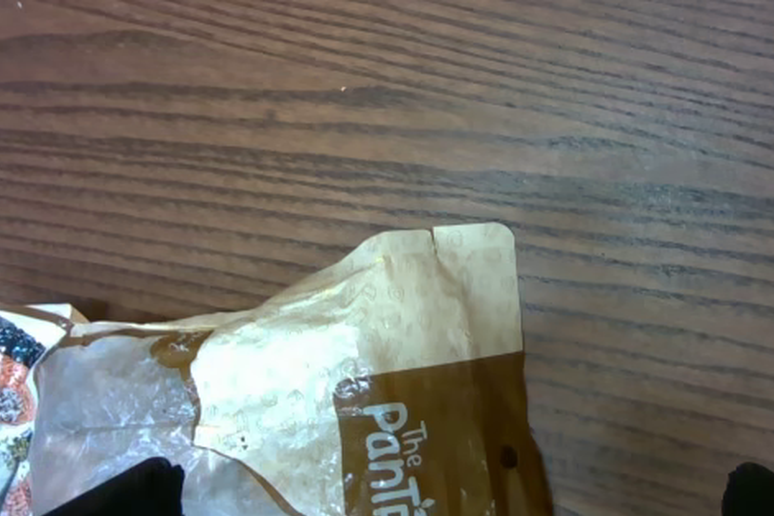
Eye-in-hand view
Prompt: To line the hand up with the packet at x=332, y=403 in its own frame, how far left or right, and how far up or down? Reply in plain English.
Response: Move 0.041 m left and 0.024 m down.

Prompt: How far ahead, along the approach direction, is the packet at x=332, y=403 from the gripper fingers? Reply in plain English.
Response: About 0.059 m, forward only.

